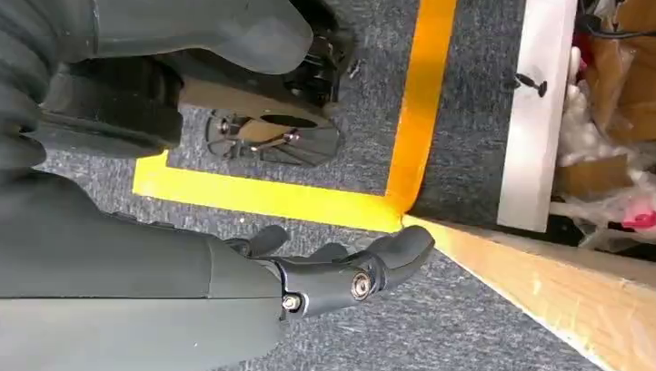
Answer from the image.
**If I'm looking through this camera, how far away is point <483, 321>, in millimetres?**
roughly 657 mm

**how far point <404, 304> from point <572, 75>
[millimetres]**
roughly 431 mm

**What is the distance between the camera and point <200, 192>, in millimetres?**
roughly 729 mm

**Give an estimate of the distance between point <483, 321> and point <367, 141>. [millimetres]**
roughly 367 mm

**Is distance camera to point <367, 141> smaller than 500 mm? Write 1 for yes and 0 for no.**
0

